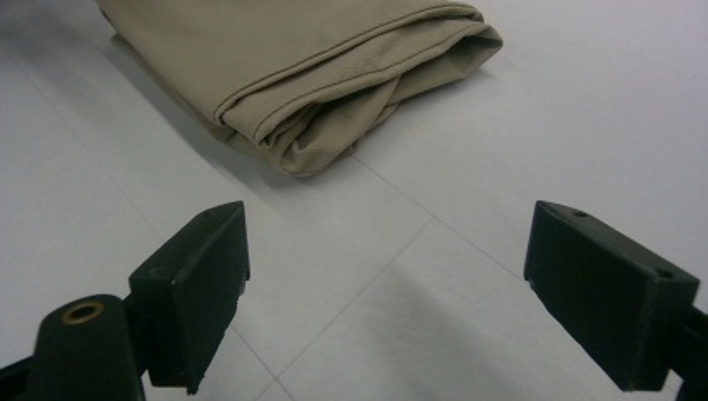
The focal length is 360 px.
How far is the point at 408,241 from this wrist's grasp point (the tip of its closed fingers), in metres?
0.050

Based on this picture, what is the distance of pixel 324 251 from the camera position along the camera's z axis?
157 millimetres

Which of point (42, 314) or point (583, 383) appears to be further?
point (42, 314)

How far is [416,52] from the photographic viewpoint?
0.577 ft

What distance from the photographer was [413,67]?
188 millimetres

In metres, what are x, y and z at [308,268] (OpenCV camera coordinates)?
(-0.019, 0.029, 0.154)

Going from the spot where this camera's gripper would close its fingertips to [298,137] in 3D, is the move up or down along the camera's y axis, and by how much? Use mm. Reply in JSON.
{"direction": "up", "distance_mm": 34}

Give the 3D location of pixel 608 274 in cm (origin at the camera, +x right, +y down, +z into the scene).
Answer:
(4.9, 1.4, 7.0)

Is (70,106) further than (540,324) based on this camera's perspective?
Yes

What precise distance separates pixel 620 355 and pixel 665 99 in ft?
0.641

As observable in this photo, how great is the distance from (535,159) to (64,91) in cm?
27.2

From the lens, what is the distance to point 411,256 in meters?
0.154

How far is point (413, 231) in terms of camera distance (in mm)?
161

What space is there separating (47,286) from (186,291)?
0.446 feet

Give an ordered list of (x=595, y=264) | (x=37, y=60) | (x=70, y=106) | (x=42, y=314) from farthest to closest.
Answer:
(x=37, y=60) > (x=70, y=106) > (x=42, y=314) > (x=595, y=264)

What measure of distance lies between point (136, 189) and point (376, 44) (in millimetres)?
138

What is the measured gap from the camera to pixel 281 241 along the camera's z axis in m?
0.161

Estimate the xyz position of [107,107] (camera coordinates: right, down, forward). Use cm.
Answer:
(-14.3, -5.4, 21.0)

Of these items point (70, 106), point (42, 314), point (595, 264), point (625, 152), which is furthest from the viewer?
point (70, 106)

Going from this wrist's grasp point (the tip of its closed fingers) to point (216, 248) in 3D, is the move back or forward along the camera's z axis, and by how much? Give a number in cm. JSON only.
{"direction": "back", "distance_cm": 3.6}

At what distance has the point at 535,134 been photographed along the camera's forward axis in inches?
7.39

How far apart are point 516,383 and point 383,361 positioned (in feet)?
0.155

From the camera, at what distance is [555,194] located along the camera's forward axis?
16.8cm

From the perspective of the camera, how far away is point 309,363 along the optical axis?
0.438 feet

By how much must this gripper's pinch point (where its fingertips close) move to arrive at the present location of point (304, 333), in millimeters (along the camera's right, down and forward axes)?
(-28, 45, 27)

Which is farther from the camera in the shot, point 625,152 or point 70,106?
point 70,106

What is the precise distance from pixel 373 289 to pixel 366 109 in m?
0.081
